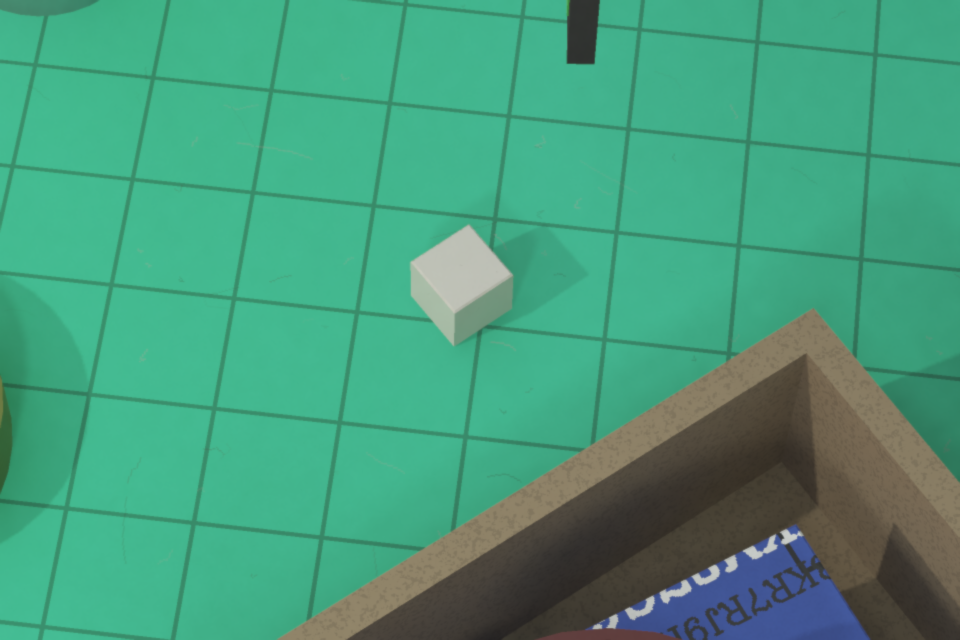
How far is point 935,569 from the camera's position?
2.925 ft

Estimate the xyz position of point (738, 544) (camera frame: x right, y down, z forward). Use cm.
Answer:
(7.9, 6.8, 94.1)

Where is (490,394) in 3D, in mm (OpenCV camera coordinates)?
(3, 23, 968)

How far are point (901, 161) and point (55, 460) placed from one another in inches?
11.41

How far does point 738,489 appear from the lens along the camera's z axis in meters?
0.95

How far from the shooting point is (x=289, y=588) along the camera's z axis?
3.069ft

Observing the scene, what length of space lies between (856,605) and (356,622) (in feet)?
0.55

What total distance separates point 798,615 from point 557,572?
3.28 inches

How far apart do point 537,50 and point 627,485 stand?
198 mm

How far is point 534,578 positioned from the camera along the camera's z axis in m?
0.90

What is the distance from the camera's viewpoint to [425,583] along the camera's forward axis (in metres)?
0.85

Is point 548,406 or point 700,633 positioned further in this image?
point 548,406

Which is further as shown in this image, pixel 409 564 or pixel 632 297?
pixel 632 297

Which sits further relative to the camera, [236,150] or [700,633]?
[236,150]

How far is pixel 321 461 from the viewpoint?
3.136 feet

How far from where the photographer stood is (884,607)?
932 mm

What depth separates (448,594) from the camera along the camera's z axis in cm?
86.8
